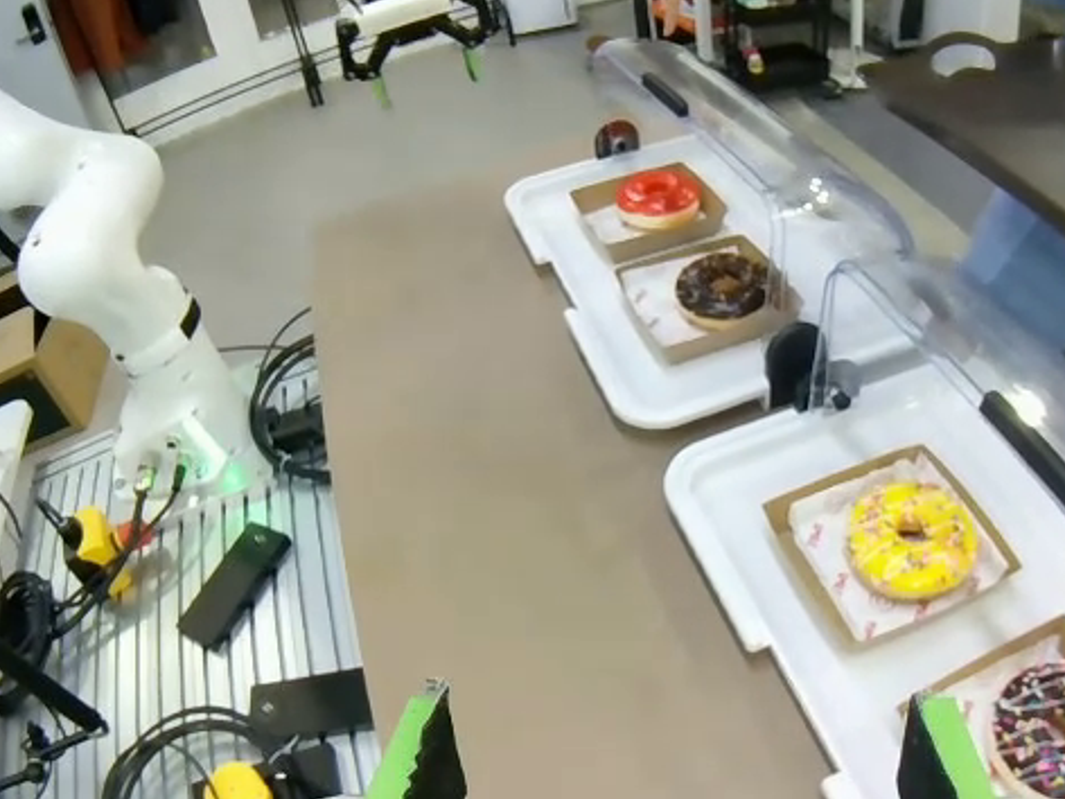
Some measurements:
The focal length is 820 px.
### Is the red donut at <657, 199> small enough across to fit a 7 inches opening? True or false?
True.

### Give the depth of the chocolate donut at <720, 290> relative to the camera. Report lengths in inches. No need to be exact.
30 inches.

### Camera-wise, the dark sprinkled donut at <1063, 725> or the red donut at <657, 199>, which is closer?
The dark sprinkled donut.

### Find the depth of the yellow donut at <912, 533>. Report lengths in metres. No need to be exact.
0.55 metres.

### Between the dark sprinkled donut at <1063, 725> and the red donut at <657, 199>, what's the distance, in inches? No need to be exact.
26 inches.

